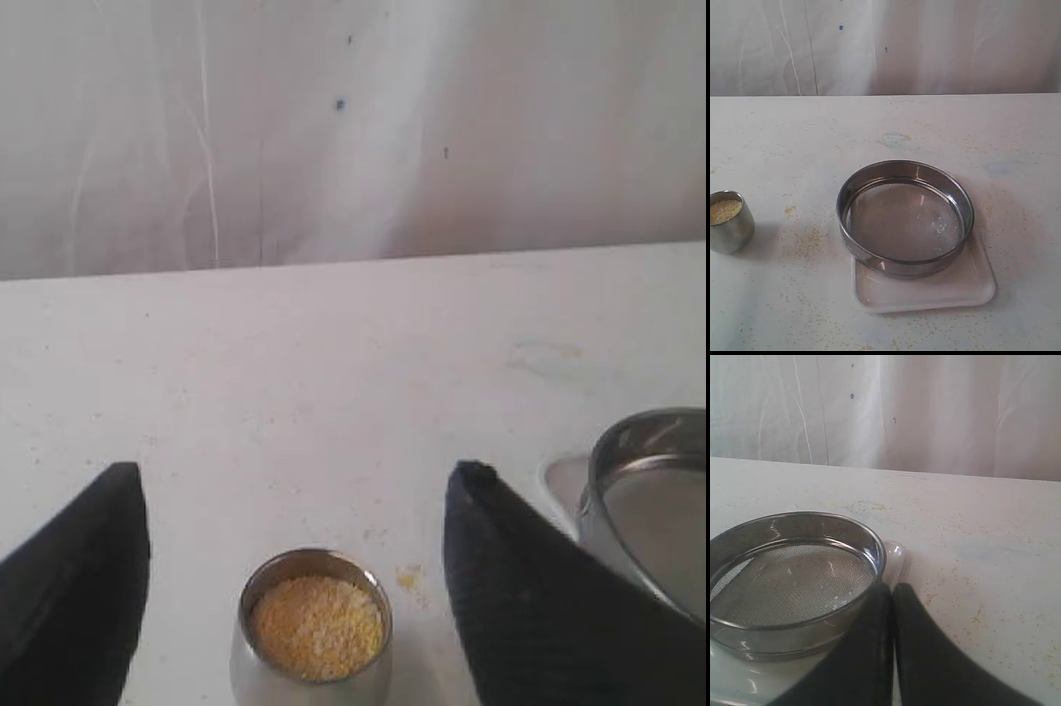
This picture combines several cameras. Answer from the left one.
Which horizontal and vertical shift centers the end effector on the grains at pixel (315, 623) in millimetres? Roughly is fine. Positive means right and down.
+10, +165

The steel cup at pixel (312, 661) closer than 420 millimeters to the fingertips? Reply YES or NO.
YES

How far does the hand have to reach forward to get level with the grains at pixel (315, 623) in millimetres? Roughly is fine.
151

